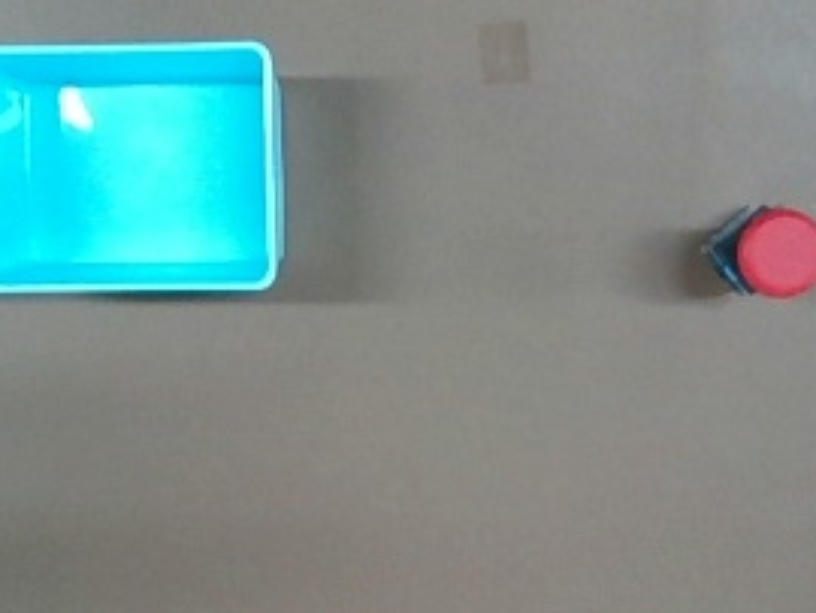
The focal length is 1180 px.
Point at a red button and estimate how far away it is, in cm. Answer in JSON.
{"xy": [781, 246], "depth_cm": 50.4}
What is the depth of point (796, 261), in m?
0.51
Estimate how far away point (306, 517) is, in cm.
60.0
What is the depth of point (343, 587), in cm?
60.4
